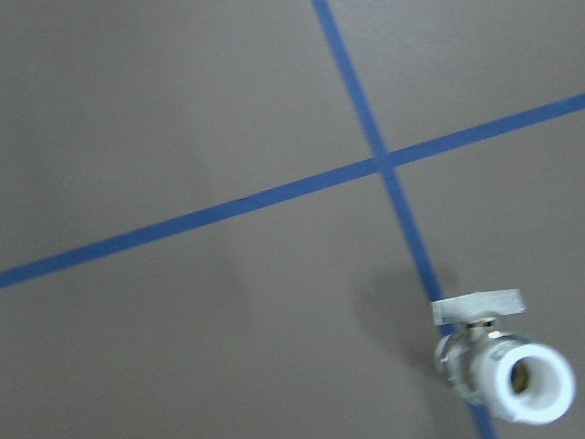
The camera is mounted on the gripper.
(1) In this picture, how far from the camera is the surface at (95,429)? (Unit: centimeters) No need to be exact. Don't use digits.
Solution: thirty-one centimetres
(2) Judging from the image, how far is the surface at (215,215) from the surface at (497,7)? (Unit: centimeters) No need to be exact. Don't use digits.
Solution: twenty-three centimetres
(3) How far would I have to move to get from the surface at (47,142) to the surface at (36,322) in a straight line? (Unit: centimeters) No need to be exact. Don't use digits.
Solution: eleven centimetres
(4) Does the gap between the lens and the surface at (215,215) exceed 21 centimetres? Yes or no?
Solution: yes
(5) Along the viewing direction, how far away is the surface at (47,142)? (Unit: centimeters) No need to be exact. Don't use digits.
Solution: thirty-three centimetres
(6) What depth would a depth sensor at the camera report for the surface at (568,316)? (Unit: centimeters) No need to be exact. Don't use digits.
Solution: thirty-one centimetres
